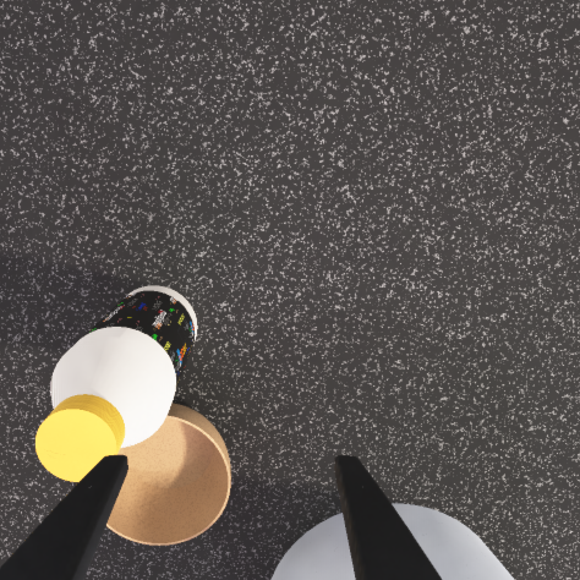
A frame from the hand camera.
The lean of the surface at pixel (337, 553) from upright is 7 deg.
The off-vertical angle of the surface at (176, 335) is 0 deg.
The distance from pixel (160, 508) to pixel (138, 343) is 0.173 m.
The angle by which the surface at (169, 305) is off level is 90 deg.
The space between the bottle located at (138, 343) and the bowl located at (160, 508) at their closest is 0.014 m.
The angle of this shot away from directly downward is 13 deg.
